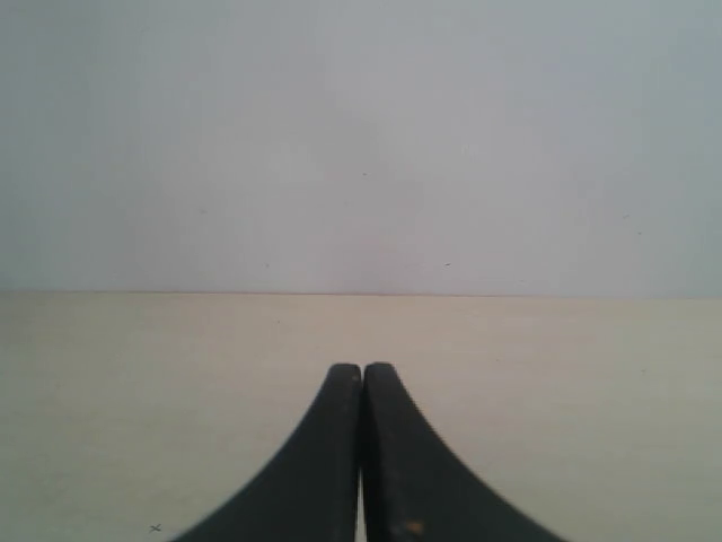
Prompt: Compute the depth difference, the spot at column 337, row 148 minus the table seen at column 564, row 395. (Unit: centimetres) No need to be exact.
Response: The spot at column 337, row 148 is farther by 15 centimeters.

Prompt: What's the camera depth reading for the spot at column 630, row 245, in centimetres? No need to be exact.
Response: 62 centimeters from the camera.

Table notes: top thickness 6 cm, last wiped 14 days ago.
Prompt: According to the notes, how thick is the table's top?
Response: 6 cm

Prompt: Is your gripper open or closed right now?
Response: My gripper looks closed, with its two dark fingers almost touching.

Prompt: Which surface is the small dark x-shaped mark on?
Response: It is on the pale beige surface, not the wall.

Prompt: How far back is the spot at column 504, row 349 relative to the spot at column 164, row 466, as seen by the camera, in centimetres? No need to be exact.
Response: Close to 10 centimeters.

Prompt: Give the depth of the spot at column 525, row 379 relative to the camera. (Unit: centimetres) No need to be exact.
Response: 53 centimeters.

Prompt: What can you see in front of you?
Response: I can see two dark gripper fingers, a pale beige surface with a small dark x-shaped mark, and a plain light grey wall.

